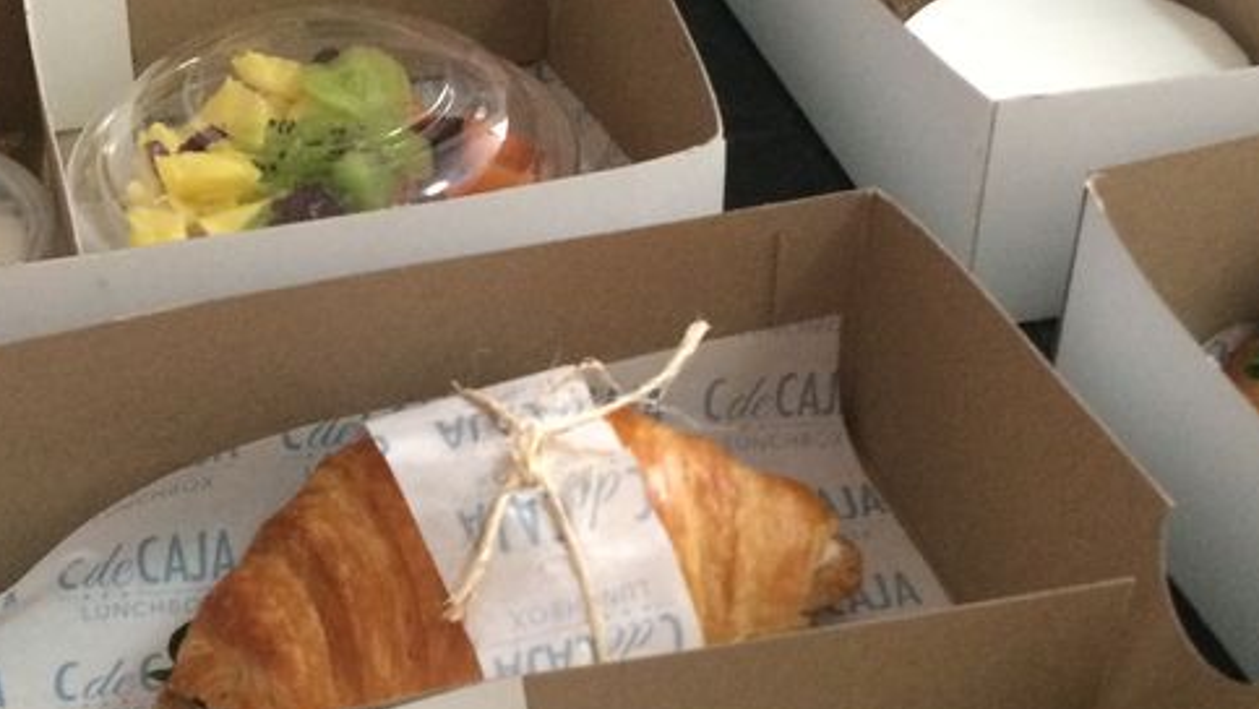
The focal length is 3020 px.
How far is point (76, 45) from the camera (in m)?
0.71
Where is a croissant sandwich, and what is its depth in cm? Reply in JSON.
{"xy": [389, 590], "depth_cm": 58.1}
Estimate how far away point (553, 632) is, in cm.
57.5
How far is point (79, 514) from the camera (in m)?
0.62
